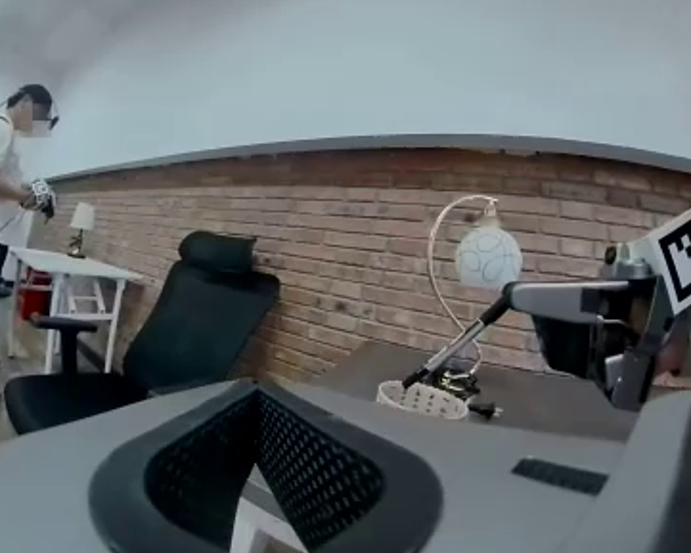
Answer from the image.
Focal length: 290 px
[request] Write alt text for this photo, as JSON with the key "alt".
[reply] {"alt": "A black office chair and a lamp with a round shade near a brick wall, with a person standing at the left"}
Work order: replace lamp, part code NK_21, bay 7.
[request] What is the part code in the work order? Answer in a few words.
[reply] NK_21
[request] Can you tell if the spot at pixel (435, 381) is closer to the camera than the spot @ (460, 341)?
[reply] nope
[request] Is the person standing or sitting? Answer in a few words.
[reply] Standing
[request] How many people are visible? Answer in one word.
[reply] One
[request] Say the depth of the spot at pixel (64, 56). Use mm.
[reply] 1786mm
